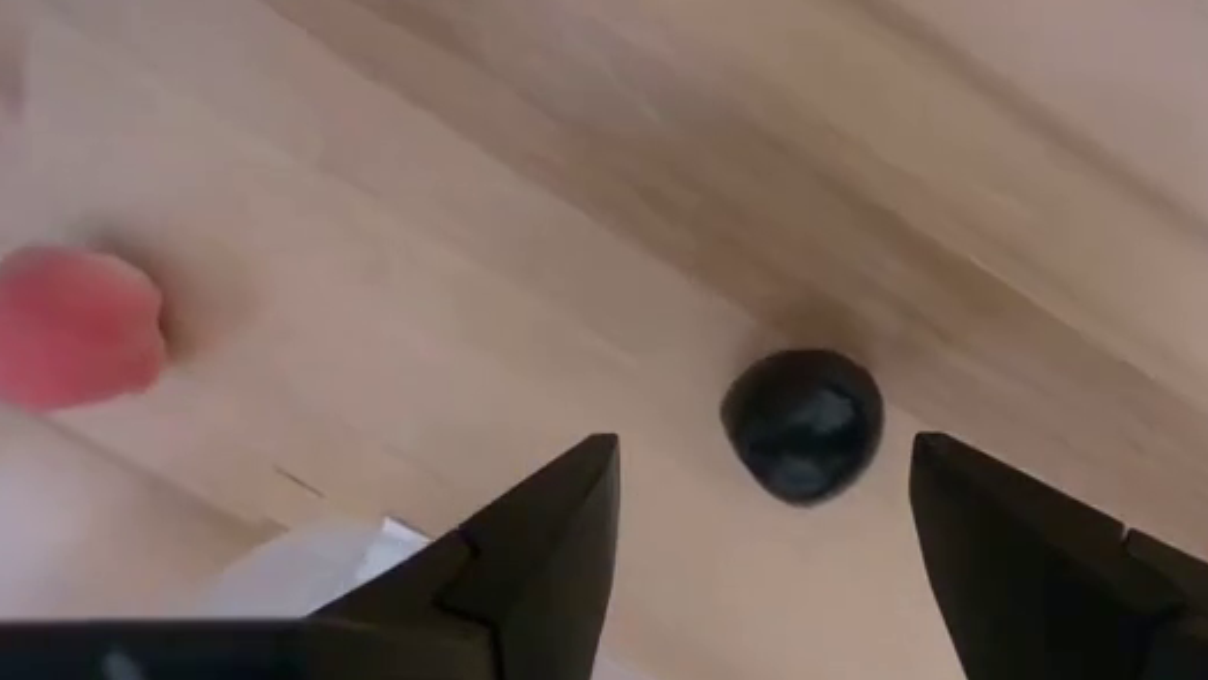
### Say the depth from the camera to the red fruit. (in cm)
13.3 centimetres

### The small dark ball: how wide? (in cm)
2.5 centimetres

